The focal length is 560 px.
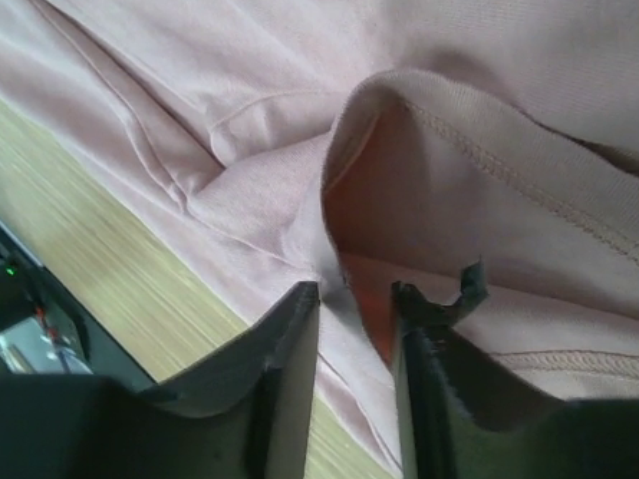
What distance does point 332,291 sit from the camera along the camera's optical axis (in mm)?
157

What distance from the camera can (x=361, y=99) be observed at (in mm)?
137

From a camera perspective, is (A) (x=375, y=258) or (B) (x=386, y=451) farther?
(B) (x=386, y=451)

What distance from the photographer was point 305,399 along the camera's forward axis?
0.383 feet

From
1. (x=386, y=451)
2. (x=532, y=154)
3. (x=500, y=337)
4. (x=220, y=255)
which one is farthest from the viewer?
(x=220, y=255)

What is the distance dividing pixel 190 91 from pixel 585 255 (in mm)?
150

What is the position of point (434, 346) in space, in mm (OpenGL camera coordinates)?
(20, -19, -97)

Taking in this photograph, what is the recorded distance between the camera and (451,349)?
9.6 cm

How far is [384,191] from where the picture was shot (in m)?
0.161

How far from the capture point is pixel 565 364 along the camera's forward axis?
152 millimetres

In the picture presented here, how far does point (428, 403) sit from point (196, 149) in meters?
0.182

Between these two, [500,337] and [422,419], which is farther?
[500,337]

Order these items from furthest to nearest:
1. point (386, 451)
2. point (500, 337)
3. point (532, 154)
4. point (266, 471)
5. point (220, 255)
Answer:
point (220, 255) → point (386, 451) → point (500, 337) → point (532, 154) → point (266, 471)

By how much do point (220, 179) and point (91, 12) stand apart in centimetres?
11.2

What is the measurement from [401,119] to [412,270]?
5.0 cm

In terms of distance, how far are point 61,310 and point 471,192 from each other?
0.500 metres

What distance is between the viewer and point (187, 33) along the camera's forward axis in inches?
7.91

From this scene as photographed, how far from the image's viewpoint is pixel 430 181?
0.151 metres

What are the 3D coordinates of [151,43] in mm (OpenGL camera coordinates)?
(-64, 75, -218)

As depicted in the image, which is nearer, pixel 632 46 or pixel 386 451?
pixel 632 46

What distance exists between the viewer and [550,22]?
4.33 inches

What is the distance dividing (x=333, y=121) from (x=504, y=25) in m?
0.063

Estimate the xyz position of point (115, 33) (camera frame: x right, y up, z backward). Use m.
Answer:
(-0.084, 0.085, -0.235)
